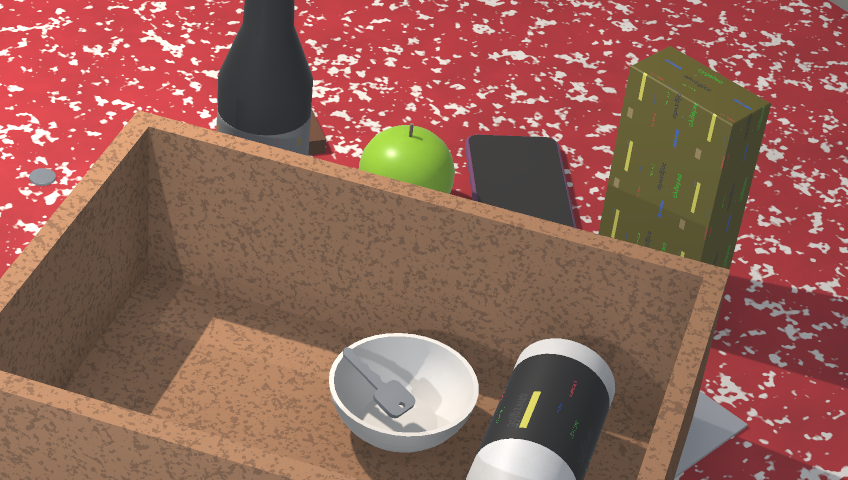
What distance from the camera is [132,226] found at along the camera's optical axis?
1.18 meters

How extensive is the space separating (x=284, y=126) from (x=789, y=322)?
36.8cm

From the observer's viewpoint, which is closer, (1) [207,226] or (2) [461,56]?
(1) [207,226]

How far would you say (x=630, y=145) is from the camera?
120.4 centimetres

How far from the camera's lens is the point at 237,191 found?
1173 mm

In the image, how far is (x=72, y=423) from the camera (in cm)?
96.9

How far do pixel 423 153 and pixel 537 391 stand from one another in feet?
0.81

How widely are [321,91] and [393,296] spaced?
0.963 ft

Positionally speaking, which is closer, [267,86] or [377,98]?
[267,86]

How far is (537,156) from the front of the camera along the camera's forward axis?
1.37 meters

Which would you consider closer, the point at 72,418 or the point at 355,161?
the point at 72,418

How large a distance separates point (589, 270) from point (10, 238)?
40.1 cm

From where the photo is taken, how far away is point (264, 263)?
1.20m

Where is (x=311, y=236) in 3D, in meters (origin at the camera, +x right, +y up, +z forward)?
(-0.070, 0.002, 1.175)

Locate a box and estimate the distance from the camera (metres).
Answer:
[683, 159], 1.175 metres

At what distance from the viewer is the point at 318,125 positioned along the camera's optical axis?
4.502ft

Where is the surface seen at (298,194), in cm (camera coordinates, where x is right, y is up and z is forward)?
(-7.7, 2.8, 115.8)

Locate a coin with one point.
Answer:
(42, 177)

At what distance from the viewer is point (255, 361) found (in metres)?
1.18
